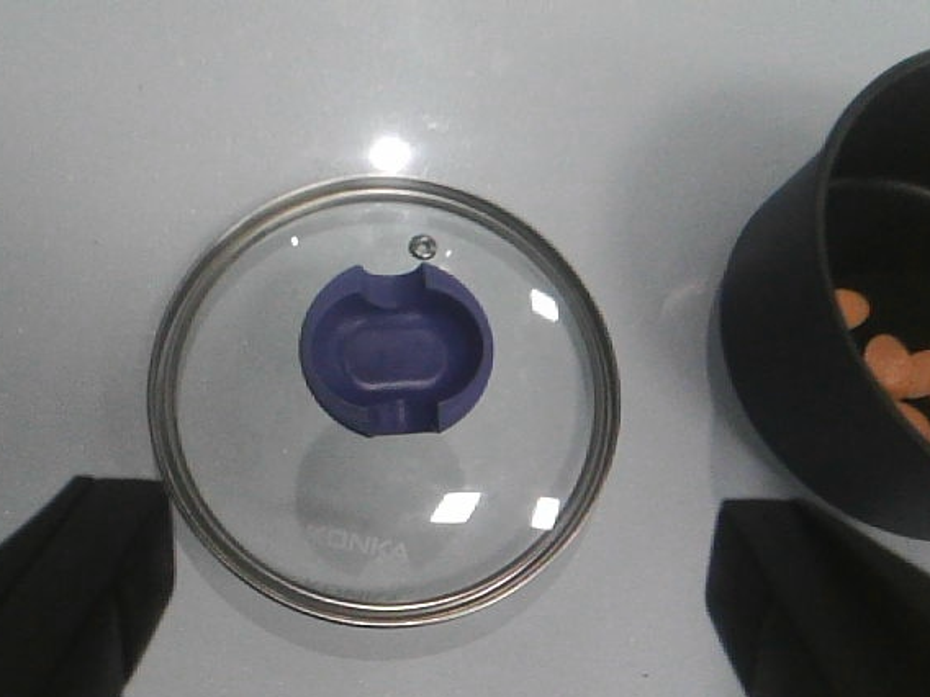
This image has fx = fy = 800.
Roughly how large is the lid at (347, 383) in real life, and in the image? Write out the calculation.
True size ≈ 17.4 cm
Opposite edges: (174, 297), (590, 505)
Size in pixels = sqrt((590 - 174)^2 + (505 - 297)^2) = 465 px
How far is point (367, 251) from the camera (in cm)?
32.2
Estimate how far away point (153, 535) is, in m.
0.096
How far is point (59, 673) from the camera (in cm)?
7.3
